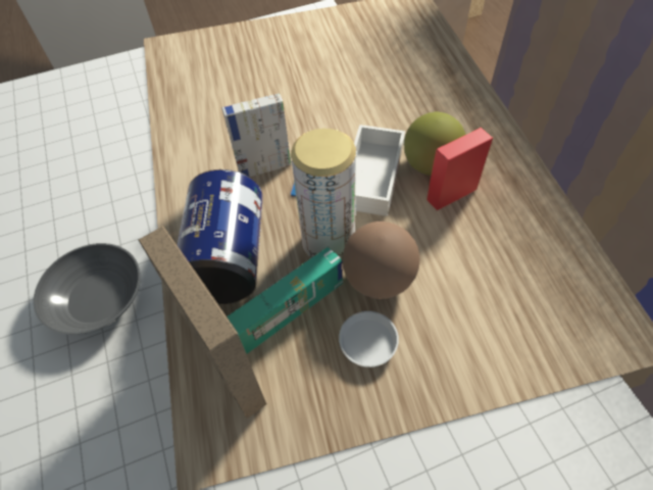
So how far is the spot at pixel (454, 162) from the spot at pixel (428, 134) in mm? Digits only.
51
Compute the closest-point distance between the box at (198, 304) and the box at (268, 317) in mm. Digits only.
7
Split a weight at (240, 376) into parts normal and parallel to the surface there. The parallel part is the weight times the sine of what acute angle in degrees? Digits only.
90
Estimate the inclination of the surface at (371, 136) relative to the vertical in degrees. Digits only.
0
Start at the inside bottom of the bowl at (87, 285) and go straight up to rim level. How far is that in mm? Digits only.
21
